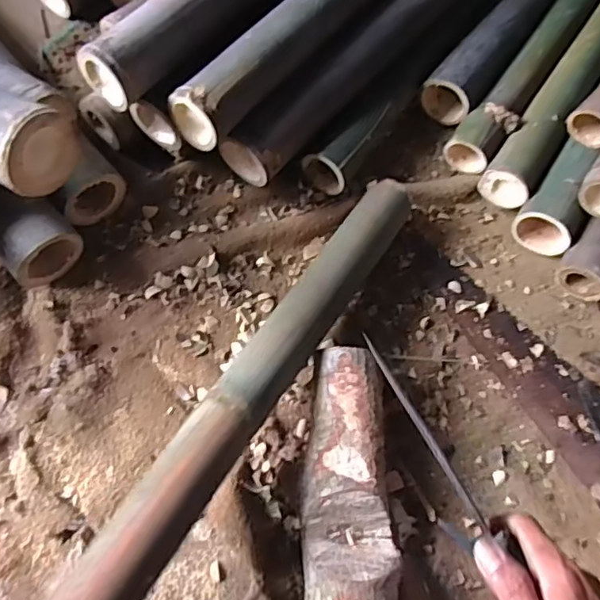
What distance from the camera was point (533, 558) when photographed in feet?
1.415

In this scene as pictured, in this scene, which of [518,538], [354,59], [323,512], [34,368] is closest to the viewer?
[518,538]

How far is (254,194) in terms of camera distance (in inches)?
27.33

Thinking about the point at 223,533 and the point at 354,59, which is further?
the point at 354,59

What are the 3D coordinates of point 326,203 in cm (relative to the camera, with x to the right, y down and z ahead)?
(3.3, -12.3, 70.9)

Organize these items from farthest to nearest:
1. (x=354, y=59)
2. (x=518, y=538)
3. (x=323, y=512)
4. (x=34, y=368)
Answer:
(x=354, y=59)
(x=34, y=368)
(x=323, y=512)
(x=518, y=538)

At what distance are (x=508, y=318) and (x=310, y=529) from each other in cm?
32.9

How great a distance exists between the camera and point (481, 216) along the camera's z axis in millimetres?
732

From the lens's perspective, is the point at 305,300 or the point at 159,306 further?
the point at 159,306

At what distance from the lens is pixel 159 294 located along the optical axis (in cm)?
64.2

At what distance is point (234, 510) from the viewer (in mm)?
557

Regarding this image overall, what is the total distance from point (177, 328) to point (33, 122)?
272mm

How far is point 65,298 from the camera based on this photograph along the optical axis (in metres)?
0.626

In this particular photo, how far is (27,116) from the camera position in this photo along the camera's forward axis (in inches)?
16.82

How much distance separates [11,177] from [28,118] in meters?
0.048

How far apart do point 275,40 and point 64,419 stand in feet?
1.501

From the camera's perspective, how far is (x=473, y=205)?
73.4cm

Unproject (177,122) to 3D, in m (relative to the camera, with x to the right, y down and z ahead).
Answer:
(-0.138, -0.199, 0.617)

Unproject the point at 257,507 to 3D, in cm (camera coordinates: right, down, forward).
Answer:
(-4.2, 20.0, 58.2)

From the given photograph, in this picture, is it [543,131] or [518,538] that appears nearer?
[518,538]

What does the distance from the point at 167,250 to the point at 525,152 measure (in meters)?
0.449

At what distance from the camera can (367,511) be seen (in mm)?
537

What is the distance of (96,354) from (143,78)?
0.972 feet
